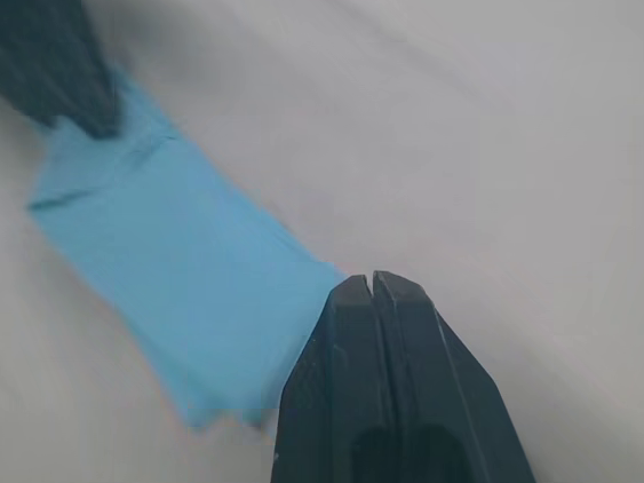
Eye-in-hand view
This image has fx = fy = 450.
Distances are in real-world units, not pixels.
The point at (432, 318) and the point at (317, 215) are 52 millimetres apart.
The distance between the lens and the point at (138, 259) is 109 millimetres.
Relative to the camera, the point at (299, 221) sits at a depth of 116 millimetres.
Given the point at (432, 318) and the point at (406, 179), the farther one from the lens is the point at (406, 179).
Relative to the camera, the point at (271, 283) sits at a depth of 106 millimetres.
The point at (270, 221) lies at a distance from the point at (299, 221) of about 7 millimetres.
